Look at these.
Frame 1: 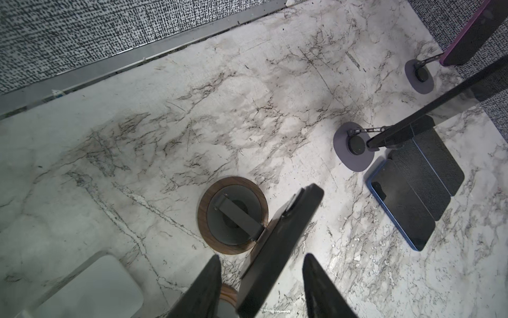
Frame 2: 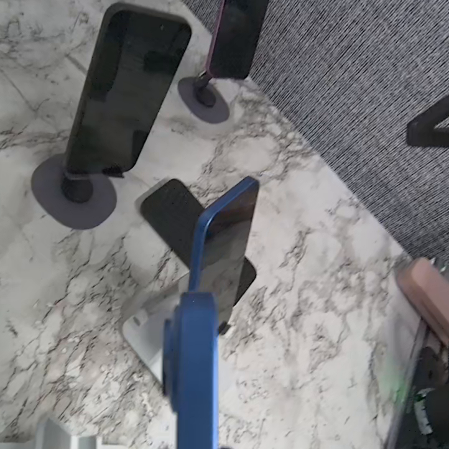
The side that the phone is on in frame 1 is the right.
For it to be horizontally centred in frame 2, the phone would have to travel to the right.
